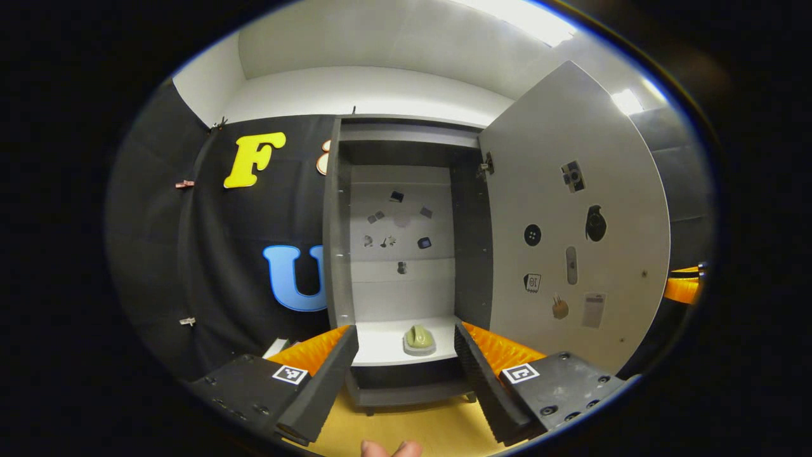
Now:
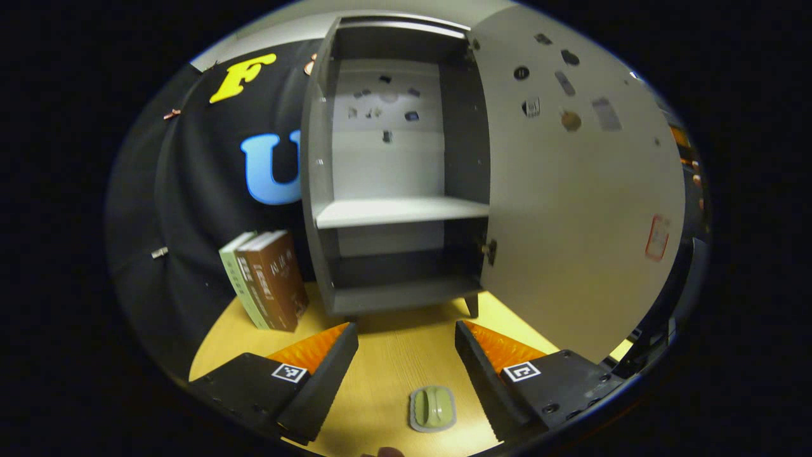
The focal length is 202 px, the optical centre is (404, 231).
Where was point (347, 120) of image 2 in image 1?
[363, 249]
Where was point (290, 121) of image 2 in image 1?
[309, 234]
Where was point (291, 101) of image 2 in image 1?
[307, 210]
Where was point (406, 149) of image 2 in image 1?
[420, 279]
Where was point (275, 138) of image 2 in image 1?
[296, 251]
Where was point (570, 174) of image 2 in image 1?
[549, 343]
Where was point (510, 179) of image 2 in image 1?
[506, 329]
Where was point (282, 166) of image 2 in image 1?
[305, 279]
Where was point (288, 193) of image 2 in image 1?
[313, 303]
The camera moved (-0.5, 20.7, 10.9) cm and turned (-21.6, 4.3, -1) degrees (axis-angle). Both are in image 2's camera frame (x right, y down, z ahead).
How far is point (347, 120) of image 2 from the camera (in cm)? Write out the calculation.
Match in image 1: (363, 249)
Lens distortion: too large to triangulate
Depth ≈ 53.6 cm
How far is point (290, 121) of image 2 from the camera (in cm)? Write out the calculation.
Match in image 1: (309, 234)
Lens distortion: too large to triangulate
Depth ≈ 56.3 cm
